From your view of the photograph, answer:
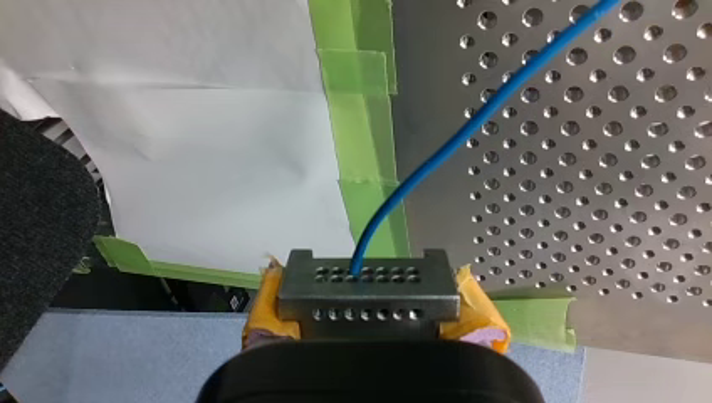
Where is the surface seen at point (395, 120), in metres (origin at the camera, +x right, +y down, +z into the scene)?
(0.022, -0.055, 0.293)

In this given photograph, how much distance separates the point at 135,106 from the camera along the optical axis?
1.240 feet

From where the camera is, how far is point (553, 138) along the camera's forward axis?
270 mm

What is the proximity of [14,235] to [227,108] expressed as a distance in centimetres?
21.7

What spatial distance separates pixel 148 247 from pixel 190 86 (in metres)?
0.220

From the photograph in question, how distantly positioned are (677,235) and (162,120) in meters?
0.348

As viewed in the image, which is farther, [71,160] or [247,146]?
[71,160]

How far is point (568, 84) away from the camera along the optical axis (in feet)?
0.811

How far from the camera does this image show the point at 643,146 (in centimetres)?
25.9

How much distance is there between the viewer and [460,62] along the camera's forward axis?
25.6 centimetres

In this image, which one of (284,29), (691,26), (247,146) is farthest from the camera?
(247,146)

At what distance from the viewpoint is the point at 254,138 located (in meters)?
0.344

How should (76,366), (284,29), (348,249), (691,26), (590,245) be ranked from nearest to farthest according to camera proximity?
(691,26) → (284,29) → (590,245) → (348,249) → (76,366)

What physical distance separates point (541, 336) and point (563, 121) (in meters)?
0.177

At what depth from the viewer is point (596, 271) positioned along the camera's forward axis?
1.078 feet

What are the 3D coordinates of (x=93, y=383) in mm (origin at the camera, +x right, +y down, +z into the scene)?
(-293, 186, 561)

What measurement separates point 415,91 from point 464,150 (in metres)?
0.046

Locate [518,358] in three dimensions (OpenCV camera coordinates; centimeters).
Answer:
(13.8, 12.3, 43.9)

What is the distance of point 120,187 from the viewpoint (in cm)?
45.9

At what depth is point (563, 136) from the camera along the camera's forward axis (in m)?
0.268

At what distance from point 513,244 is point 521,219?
0.082ft

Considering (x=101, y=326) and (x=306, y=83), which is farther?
(x=101, y=326)

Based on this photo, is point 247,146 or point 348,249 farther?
point 348,249
